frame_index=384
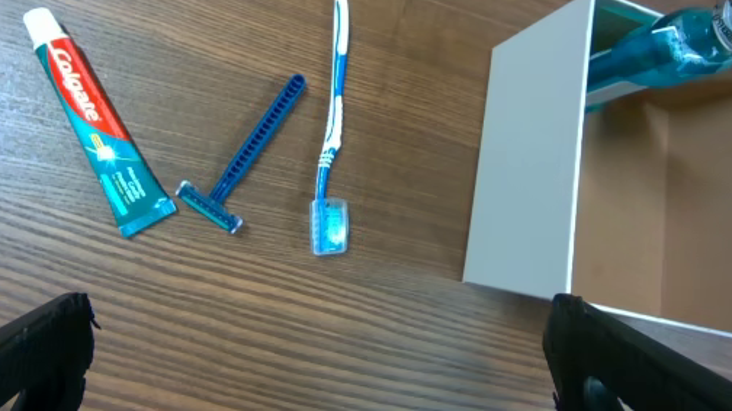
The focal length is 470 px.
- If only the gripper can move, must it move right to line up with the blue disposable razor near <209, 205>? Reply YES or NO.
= NO
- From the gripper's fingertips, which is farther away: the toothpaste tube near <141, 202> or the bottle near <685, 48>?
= bottle
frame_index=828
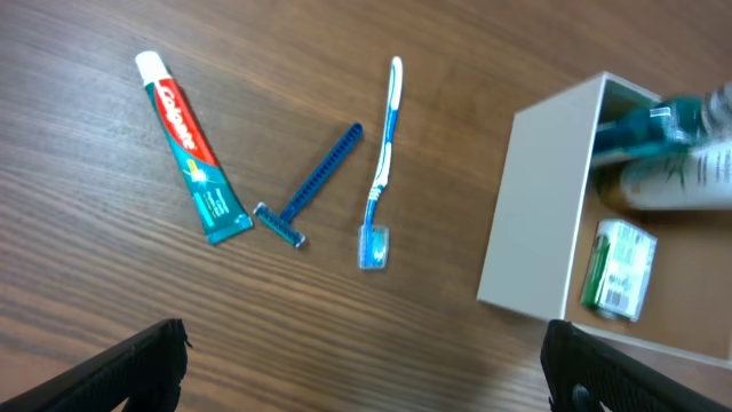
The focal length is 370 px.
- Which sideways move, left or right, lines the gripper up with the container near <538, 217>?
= right
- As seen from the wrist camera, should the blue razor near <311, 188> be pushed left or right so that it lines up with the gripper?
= right
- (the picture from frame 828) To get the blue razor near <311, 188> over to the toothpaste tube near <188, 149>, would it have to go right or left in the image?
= left
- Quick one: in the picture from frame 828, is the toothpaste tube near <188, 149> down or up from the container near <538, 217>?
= up
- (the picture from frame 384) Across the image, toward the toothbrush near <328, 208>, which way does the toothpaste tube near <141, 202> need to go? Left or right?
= right
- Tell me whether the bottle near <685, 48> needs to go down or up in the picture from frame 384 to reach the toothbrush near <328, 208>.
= down
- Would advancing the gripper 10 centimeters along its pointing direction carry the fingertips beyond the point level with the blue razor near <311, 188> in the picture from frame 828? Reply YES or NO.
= NO
